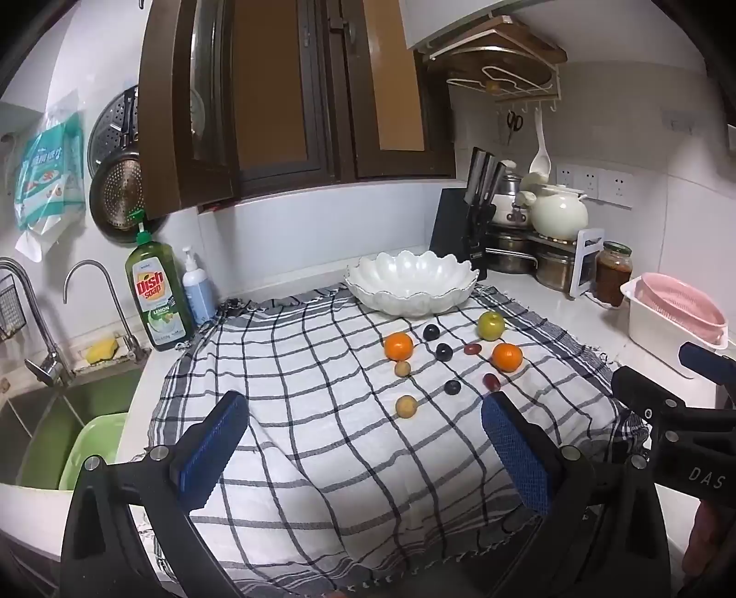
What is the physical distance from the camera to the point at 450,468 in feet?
0.807

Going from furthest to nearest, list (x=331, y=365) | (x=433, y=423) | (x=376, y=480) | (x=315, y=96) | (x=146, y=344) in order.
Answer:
(x=315, y=96), (x=146, y=344), (x=331, y=365), (x=433, y=423), (x=376, y=480)

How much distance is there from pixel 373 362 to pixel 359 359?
2.3 centimetres

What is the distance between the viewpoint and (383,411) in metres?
0.332

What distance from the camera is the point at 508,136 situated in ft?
2.083

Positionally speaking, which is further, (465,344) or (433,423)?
(465,344)

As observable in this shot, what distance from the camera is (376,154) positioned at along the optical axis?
70.1 cm

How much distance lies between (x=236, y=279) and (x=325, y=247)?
23.4 centimetres

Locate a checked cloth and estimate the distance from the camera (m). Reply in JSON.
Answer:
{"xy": [322, 437], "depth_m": 0.300}

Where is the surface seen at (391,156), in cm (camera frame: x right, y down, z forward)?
(7.6, -44.8, 71.9)

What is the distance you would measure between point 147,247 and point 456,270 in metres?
0.671

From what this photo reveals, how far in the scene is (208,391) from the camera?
0.371 m

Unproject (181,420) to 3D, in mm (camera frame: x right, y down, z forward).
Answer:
(-259, 152, 318)

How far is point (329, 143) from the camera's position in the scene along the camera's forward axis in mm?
688

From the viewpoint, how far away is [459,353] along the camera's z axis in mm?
421

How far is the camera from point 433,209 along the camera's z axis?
2.528ft

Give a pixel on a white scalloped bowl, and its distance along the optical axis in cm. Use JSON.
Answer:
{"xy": [411, 283], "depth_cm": 67.2}

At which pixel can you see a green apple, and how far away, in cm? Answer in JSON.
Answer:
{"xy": [491, 325], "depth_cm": 42.4}

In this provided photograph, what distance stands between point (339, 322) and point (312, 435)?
0.901ft

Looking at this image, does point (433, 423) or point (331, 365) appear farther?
point (331, 365)

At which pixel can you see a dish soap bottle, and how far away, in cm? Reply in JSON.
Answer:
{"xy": [159, 295], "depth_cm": 45.1}

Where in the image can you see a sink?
(60,414)
